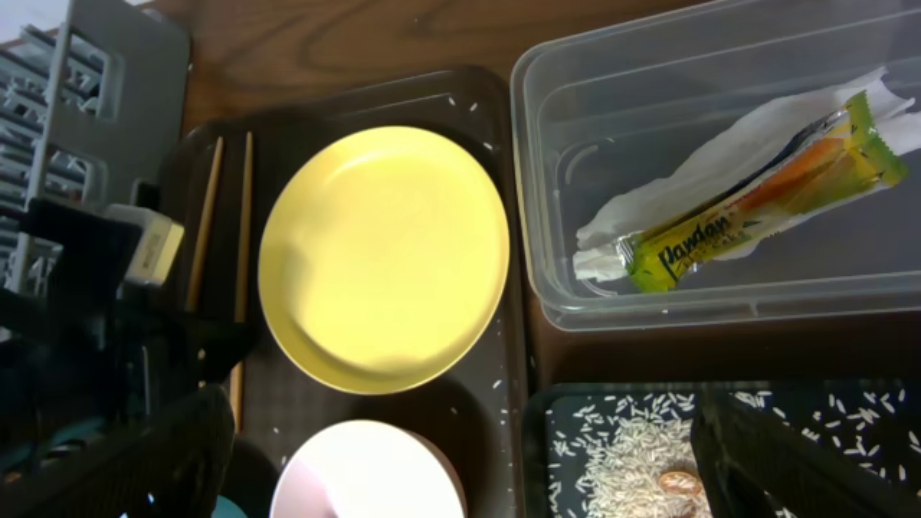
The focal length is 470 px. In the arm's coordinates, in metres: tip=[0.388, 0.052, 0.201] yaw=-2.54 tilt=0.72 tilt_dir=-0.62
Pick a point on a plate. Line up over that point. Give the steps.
Plate: pixel (384, 246)
Spot straight below the gripper: (553, 391)
Offset right in the picture ≈ -0.115 m
Offset up in the picture ≈ 0.098 m
Picture right, in the arm's axes = (cos(yaw), sin(yaw)) = (cos(-2.54), sin(-2.54)) = (-0.824, -0.566)
Picture up, in the arm's axes = (-sin(yaw), cos(yaw)) = (0.566, -0.824)
Move = offset right × picture right + offset up × picture up = -0.115 × (-0.824, -0.566) + 0.098 × (0.566, -0.824) = (0.150, -0.016) m
Target = tip + move = (0.388, 0.052) + (0.150, -0.016) = (0.538, 0.036) m
Distance to move = √(0.150² + (-0.016)²) = 0.151 m
Lined up before moving (within 0.02 m)? 0.151 ≥ 0.02, so no
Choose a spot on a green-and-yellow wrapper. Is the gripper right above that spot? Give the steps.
Green-and-yellow wrapper: pixel (836, 164)
Spot straight below the gripper: (553, 391)
Offset right in the picture ≈ 0.145 m
Offset up in the picture ≈ 0.111 m
Picture right, in the arm's axes = (cos(yaw), sin(yaw)) = (cos(-2.54), sin(-2.54)) = (-0.824, -0.566)
Picture up, in the arm's axes = (-sin(yaw), cos(yaw)) = (0.566, -0.824)
Move = offset right × picture right + offset up × picture up = 0.145 × (-0.824, -0.566) + 0.111 × (0.566, -0.824) = (-0.057, -0.174) m
Target = tip + move = (0.388, 0.052) + (-0.057, -0.174) = (0.331, -0.122) m
Distance to move = √((-0.057)² + (-0.174)²) = 0.183 m
Lined up (within 0.02 m)? 0.183 ≥ 0.02, so no
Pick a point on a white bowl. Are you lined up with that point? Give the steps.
White bowl: pixel (366, 472)
Spot straight below the gripper: (553, 391)
Offset right in the picture ≈ -0.122 m
Offset up in the picture ≈ -0.053 m
Picture right, in the arm's axes = (cos(yaw), sin(yaw)) = (cos(-2.54), sin(-2.54)) = (-0.824, -0.566)
Picture up, in the arm's axes = (-sin(yaw), cos(yaw)) = (0.566, -0.824)
Move = offset right × picture right + offset up × picture up = -0.122 × (-0.824, -0.566) + (-0.053) × (0.566, -0.824) = (0.071, 0.113) m
Target = tip + move = (0.388, 0.052) + (0.071, 0.113) = (0.459, 0.165) m
Distance to move = √(0.071² + 0.113²) = 0.133 m
Lined up (within 0.02 m)? 0.133 ≥ 0.02, so no
